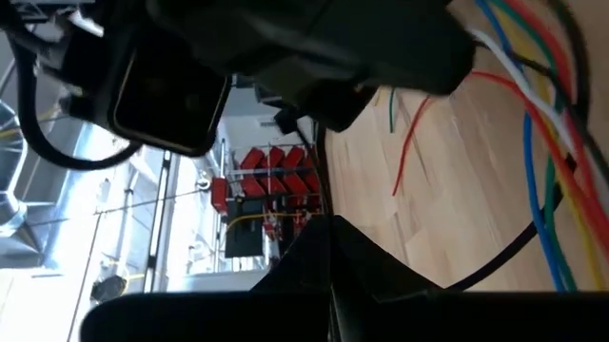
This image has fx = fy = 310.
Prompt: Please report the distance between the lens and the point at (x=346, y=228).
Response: About 0.09 m.

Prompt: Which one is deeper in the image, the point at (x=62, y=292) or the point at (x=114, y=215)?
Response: It's the point at (x=114, y=215).

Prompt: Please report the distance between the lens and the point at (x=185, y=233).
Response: About 3.68 m.

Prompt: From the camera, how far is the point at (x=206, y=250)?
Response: Maybe 3.73 m.

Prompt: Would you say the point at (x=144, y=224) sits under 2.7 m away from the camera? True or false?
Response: False.

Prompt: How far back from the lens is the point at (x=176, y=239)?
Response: About 3.64 m.

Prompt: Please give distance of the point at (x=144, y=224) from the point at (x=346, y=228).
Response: About 3.97 m.

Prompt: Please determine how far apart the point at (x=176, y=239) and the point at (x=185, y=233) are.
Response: Roughly 0.12 m in a straight line.

